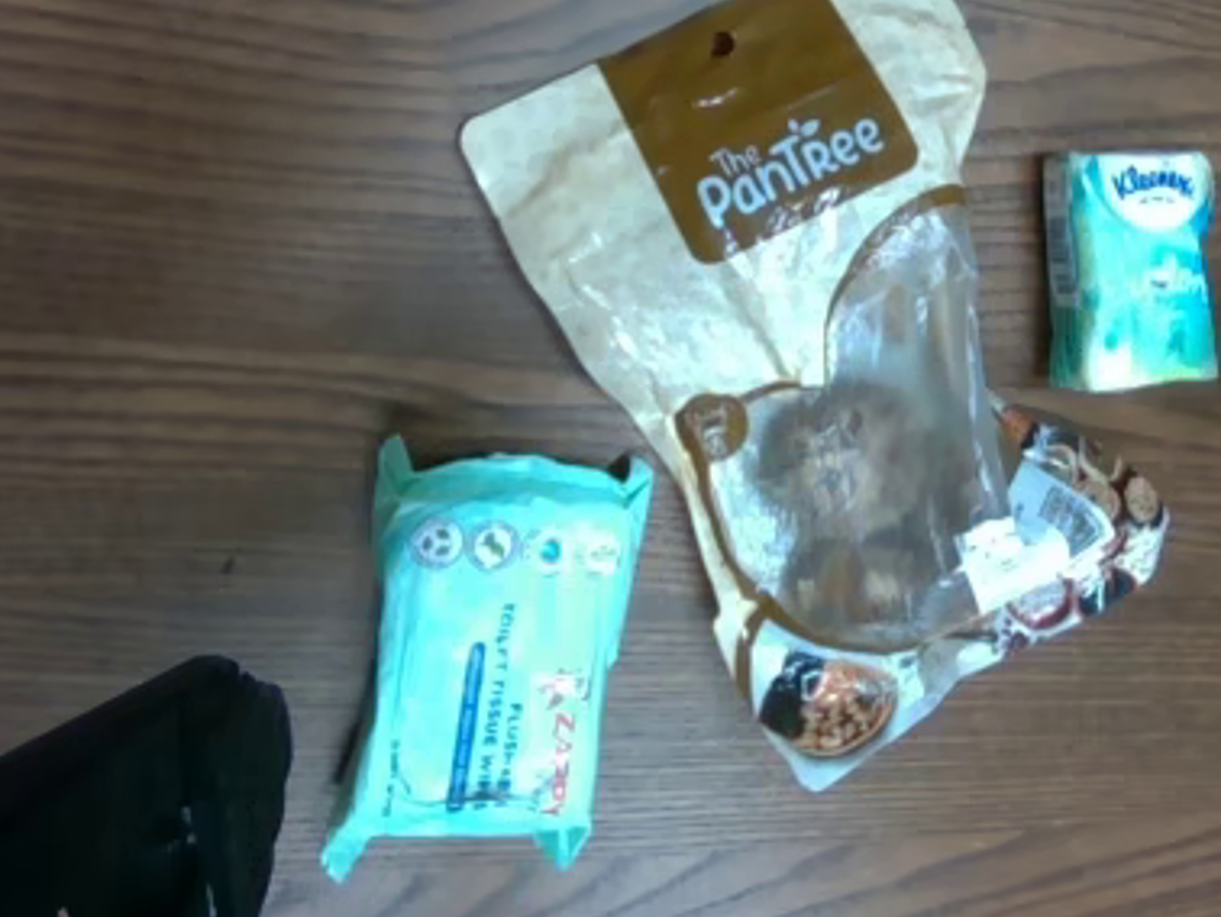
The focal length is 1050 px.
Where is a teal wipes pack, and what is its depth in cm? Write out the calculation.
Location: (508, 531)
Endpoints: (465, 835), (517, 458)
Size in the image = √((517 − 465)² + (835 − 458)²) = 381 px
Real size ≈ 10.8 cm
Distance = focal length × real size ÷ size in the image = 1050 × 10.8 ÷ 381 = 29.8 cm
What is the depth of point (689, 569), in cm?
33.3
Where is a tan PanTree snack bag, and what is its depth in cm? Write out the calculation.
Location: (721, 182)
Endpoints: (682, 23), (997, 653)
Size in the image = √((997 − 682)² + (653 − 23)²) = 704 px
Real size ≈ 20.9 cm
Distance = focal length × real size ÷ size in the image = 1050 × 20.9 ÷ 704 = 31.2 cm
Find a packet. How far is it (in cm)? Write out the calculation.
Location: (1125, 201)
Endpoints: (1126, 154), (1134, 387)
Size in the image = √((1134 − 1126)² + (387 − 154)²) = 233 px
Real size ≈ 7.2 cm
Distance = focal length × real size ÷ size in the image = 1050 × 7.2 ÷ 233 = 32.4 cm
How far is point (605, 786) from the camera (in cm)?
33.6
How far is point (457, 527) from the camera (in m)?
0.29
